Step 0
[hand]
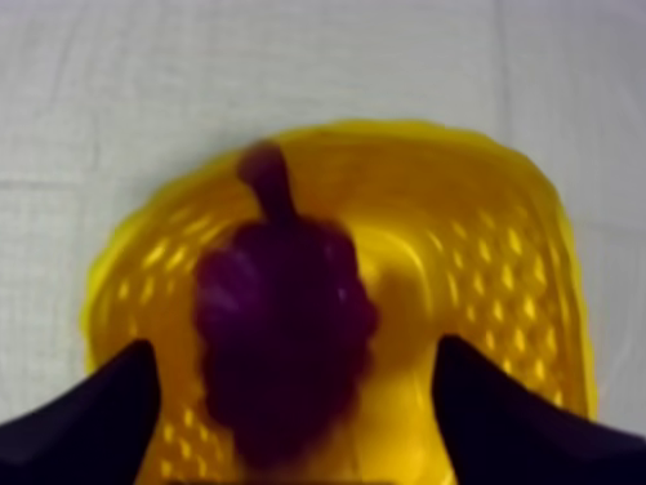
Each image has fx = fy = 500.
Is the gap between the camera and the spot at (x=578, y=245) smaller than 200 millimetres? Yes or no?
No.
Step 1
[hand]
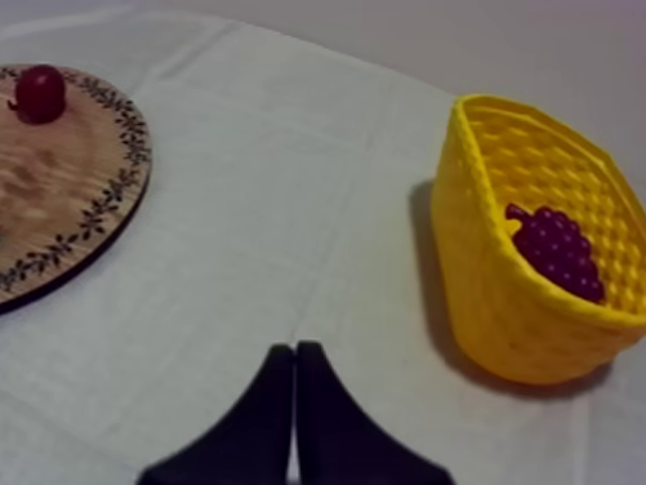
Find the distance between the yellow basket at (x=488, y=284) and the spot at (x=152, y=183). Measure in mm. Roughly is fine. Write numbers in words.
Two hundred fifty-three millimetres.
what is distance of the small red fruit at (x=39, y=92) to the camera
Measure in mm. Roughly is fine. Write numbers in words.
Three hundred sixty-three millimetres.
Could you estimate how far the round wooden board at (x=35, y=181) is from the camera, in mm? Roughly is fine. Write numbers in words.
Three hundred thirty-four millimetres.
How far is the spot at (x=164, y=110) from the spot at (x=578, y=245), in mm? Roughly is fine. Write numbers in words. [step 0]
Two hundred fifty-three millimetres.
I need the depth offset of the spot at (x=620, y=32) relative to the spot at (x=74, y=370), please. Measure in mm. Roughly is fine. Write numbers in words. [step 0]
Fifty-three millimetres.
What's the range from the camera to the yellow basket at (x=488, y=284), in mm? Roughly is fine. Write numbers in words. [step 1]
Two hundred seventy-eight millimetres.
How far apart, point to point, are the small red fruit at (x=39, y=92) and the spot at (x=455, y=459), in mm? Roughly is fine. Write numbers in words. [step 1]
Four hundred twenty-two millimetres.
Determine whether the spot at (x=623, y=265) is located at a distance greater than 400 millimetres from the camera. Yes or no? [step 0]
No.
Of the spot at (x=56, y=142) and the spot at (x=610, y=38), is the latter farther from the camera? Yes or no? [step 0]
Yes.
